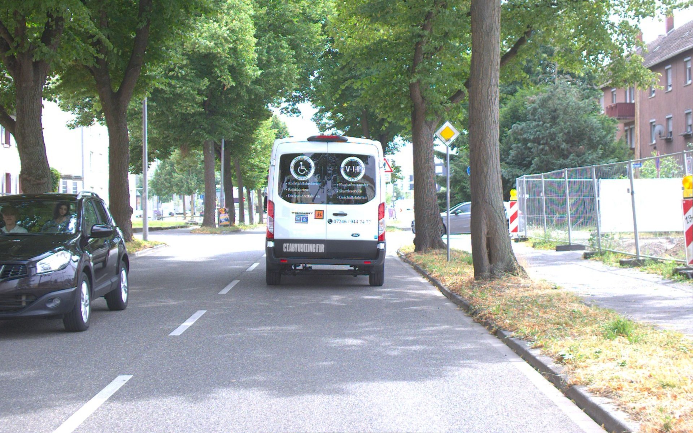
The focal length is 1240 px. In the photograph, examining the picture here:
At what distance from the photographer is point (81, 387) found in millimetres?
9767

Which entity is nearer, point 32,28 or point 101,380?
point 101,380

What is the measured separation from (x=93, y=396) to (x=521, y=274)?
10588mm

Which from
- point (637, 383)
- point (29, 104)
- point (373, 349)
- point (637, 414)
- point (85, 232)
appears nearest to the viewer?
point (637, 414)

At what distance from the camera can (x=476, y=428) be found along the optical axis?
8.12 metres

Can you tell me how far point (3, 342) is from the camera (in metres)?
13.2

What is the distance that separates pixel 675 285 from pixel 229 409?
1134 centimetres

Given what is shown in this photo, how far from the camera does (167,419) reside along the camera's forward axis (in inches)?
333

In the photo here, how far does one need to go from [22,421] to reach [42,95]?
17959 mm

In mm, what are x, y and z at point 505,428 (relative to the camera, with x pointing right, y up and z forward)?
(1077, -1435, 8251)

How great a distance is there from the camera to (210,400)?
30.1ft

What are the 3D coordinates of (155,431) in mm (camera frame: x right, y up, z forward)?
(-1227, -1414, 8038)

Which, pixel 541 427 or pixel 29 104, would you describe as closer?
pixel 541 427

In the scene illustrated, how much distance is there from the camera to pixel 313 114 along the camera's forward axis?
66203 mm

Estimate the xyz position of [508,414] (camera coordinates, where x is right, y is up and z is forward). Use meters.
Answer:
(1.14, -1.39, 8.58)

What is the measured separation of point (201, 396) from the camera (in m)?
9.34

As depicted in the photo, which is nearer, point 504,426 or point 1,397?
point 504,426

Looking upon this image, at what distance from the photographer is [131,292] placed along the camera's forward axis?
55.9 ft

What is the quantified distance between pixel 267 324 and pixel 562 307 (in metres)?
3.70

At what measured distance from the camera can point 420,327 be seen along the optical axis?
47.8 feet

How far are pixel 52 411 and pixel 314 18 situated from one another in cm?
5402

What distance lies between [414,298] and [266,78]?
37.7 m

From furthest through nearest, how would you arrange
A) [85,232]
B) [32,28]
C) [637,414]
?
[32,28] > [85,232] > [637,414]
